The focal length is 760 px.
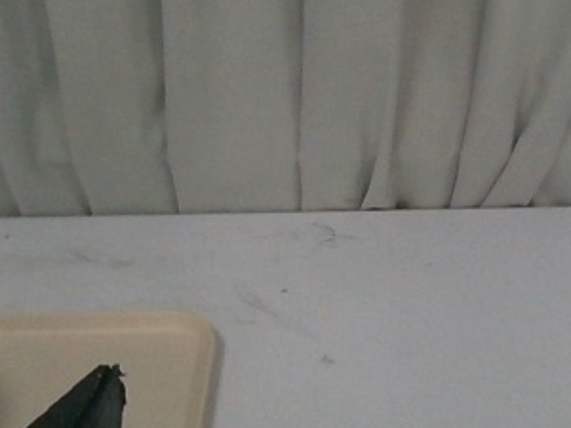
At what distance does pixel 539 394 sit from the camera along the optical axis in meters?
0.443

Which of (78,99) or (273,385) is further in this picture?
(78,99)

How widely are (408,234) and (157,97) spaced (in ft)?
0.714

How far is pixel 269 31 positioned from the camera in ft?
1.713

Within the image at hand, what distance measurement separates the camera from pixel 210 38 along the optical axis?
0.523 metres

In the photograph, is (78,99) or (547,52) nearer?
(547,52)

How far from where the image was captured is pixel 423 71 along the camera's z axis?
1.772 feet

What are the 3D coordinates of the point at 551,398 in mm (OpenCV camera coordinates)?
(158, 110, 441)

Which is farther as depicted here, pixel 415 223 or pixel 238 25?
pixel 415 223

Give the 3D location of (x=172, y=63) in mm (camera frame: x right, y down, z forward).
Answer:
(-78, -106, 536)

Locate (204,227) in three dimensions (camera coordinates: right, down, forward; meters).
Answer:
(-0.064, 0.010, 0.618)

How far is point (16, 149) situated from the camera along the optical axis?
590 mm

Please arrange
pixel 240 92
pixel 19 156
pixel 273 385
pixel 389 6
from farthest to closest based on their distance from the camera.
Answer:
pixel 19 156 → pixel 240 92 → pixel 389 6 → pixel 273 385

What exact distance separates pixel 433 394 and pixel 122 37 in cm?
31.4

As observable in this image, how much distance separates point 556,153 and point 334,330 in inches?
8.90

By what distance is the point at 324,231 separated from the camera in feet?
1.980

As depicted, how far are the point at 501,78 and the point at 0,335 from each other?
1.265 ft

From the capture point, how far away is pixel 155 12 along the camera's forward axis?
0.520 m

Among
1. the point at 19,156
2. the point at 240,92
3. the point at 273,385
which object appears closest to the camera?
the point at 273,385

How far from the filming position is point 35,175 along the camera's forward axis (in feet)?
2.000

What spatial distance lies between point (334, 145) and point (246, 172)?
7.4cm

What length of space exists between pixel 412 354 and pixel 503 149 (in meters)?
0.189

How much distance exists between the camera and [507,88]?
0.535 m
